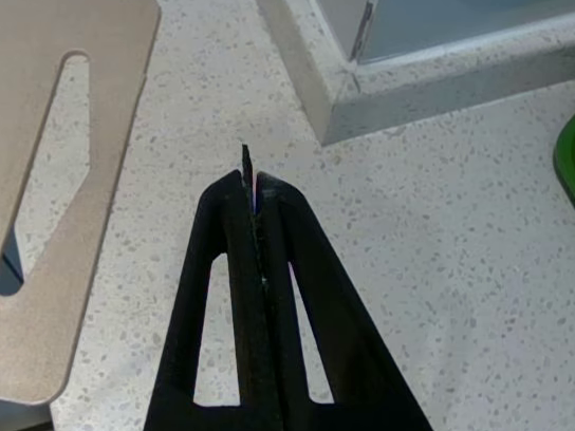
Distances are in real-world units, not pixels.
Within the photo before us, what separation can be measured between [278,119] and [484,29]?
0.403ft

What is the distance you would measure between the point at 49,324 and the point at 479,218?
0.24 m

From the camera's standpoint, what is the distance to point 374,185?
40.0 cm

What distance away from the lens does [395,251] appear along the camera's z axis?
382mm

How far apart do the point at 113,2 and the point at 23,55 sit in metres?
0.07

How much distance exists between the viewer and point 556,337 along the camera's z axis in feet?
1.21

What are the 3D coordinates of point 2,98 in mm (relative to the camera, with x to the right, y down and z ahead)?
(-174, -72, 396)

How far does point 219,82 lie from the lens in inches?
16.56

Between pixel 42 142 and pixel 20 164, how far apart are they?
1.9 cm

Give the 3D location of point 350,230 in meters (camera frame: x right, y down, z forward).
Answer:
(0.033, 0.008, 0.385)

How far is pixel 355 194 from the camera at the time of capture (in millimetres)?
396

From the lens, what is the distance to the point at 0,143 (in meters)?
0.38

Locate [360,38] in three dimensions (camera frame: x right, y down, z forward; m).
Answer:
(0.036, -0.090, 0.357)

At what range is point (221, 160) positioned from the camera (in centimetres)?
39.7

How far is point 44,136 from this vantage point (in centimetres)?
39.0

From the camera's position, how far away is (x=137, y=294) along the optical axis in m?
0.36

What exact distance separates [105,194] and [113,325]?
78 millimetres

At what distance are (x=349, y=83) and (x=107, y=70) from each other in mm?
152
